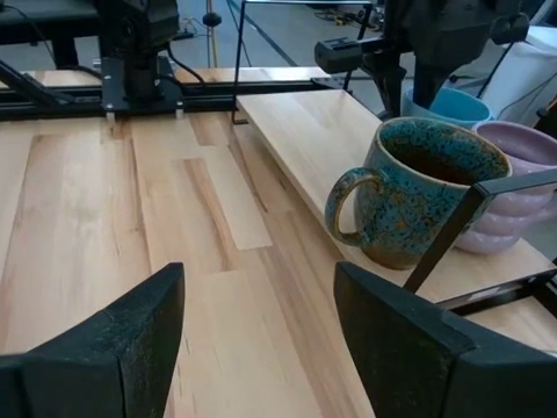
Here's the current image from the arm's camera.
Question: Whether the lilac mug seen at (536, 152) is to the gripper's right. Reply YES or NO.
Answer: YES

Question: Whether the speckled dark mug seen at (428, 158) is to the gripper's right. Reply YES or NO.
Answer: YES

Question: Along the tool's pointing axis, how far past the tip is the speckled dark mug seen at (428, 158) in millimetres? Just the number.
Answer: 240

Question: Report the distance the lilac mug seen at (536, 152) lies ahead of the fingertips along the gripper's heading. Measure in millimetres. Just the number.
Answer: 237

